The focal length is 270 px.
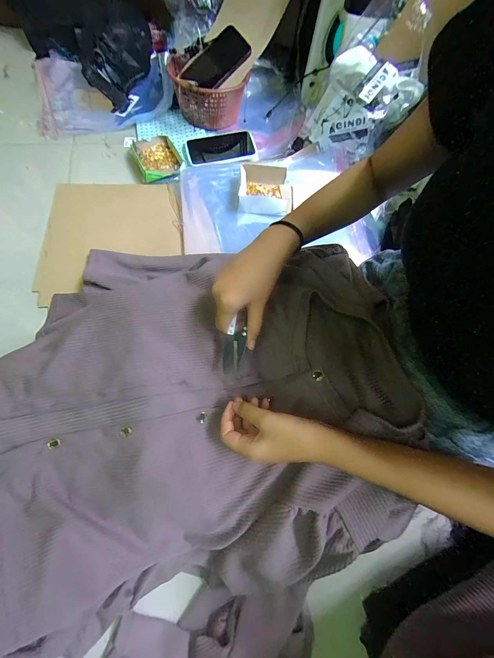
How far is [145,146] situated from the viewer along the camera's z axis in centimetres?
63.9

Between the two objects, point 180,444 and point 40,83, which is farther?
point 40,83

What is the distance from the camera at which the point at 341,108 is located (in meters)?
0.55

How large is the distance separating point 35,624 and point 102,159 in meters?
0.81

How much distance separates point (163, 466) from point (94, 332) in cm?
17.0

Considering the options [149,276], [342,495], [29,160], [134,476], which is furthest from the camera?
[29,160]

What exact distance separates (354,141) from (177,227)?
427 mm

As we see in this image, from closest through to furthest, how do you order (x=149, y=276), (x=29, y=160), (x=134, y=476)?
1. (x=134, y=476)
2. (x=149, y=276)
3. (x=29, y=160)

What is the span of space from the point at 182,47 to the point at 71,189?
0.44 meters

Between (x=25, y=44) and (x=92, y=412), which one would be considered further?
(x=25, y=44)

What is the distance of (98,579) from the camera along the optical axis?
299 mm

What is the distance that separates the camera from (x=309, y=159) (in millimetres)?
621

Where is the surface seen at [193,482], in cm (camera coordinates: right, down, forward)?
(-5.8, 16.5, 29.0)

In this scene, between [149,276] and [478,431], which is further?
[149,276]

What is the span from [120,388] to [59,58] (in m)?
0.97

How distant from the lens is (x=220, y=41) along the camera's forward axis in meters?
0.63

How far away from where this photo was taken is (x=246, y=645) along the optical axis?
0.31 meters

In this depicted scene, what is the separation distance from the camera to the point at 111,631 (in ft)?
1.09

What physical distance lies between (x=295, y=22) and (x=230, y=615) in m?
1.20

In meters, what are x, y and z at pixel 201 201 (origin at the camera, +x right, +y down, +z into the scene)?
(-0.102, -0.285, 0.602)

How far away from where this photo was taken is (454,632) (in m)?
0.25

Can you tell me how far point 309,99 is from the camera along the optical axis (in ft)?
2.20

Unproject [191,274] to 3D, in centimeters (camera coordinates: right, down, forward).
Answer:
(-7.6, -7.4, 36.7)
